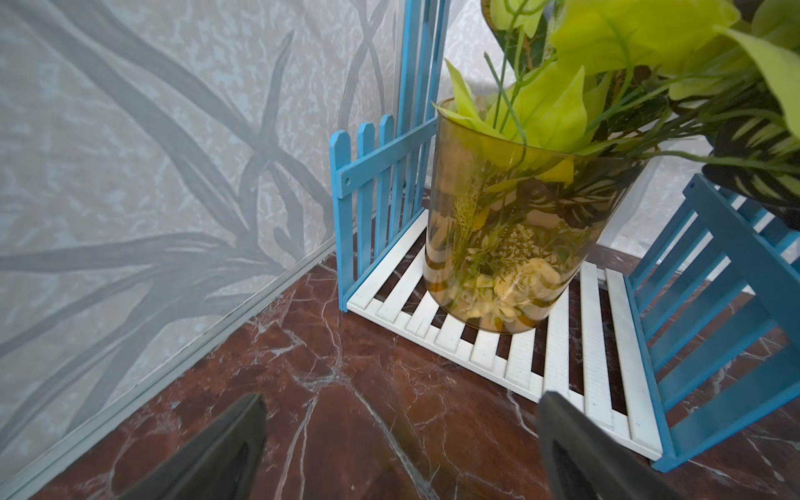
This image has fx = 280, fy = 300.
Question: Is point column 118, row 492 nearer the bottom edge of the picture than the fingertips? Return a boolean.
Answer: True.

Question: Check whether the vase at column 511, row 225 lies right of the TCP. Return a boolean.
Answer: true

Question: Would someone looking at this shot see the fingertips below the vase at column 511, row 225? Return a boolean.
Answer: True.

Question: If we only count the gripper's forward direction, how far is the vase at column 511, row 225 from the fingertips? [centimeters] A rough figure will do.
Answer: About 13 cm.

